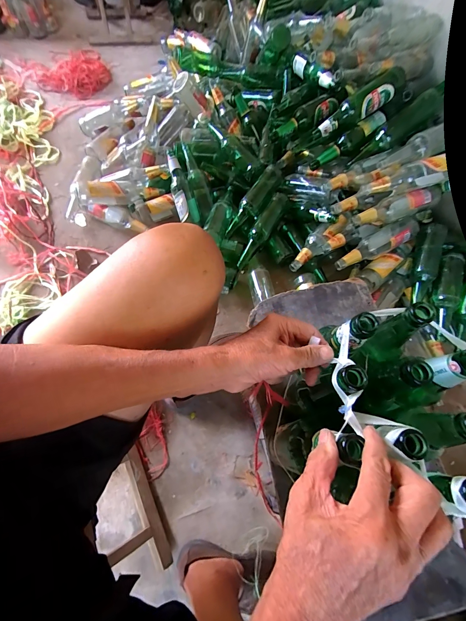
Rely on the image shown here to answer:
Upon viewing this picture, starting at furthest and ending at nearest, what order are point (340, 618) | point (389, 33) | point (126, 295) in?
point (389, 33)
point (126, 295)
point (340, 618)

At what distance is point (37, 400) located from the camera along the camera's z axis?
0.230m

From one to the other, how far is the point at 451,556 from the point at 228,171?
110.4 cm

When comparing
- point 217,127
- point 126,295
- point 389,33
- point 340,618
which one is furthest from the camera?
point 217,127

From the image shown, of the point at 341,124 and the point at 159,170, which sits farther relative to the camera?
the point at 159,170

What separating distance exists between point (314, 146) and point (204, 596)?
1164mm

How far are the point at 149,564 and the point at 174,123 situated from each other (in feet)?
4.638

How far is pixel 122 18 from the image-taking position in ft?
5.953

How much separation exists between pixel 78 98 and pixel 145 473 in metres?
1.752

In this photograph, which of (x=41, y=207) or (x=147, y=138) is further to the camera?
(x=41, y=207)

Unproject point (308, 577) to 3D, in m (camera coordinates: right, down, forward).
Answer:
(0.053, 0.189, 0.197)

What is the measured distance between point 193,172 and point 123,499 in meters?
0.969

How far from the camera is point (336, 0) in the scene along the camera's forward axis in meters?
1.022

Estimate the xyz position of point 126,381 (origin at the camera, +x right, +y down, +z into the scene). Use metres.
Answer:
(-0.098, 0.065, 0.255)

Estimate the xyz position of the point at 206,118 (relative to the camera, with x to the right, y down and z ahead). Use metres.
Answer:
(-0.100, -0.720, 1.039)

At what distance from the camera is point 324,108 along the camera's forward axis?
870mm

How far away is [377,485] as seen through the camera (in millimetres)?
213

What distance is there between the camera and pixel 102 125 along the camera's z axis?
3.820ft

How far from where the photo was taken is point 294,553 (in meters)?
0.210

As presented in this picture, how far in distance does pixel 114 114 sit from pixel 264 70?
62.9 cm

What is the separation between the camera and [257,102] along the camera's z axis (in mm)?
1092

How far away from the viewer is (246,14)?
1.253m

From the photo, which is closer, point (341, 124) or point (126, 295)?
point (126, 295)
